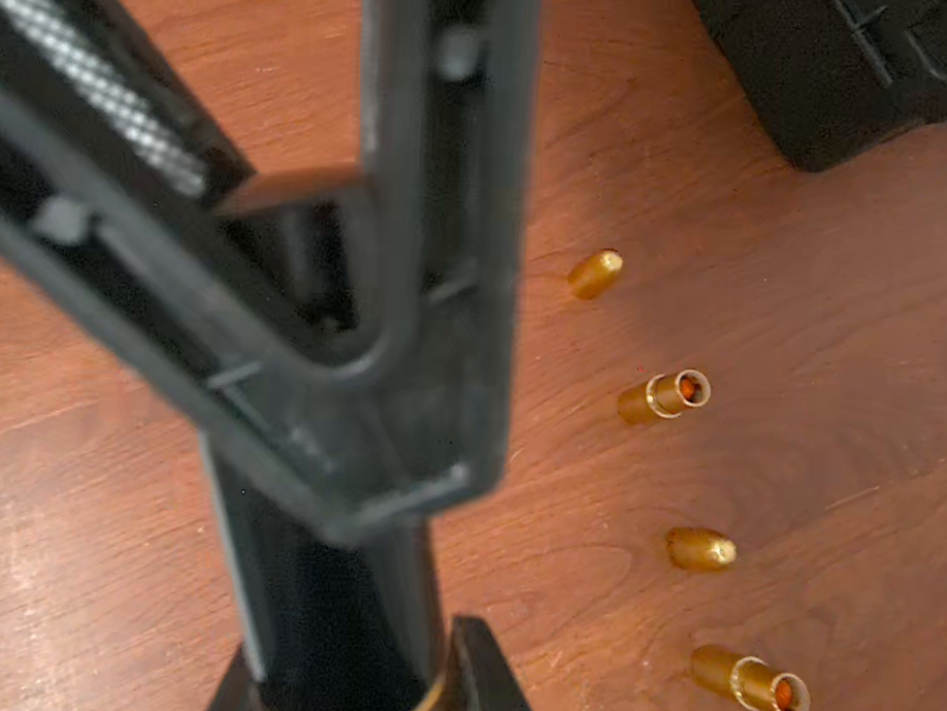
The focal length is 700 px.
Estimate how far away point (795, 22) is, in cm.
37.7
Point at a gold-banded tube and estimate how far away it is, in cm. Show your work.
Location: (662, 396)
Edges: (616, 406), (709, 388)
Apparent span = √((709 - 616)² + (406 - 388)²) = 95 px
Real span ≈ 4.9 cm
Distance from the camera = focal length · real span / apparent span = 700 · 4.9 / 95 = 36.1 cm
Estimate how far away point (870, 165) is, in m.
0.435
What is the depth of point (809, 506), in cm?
36.6
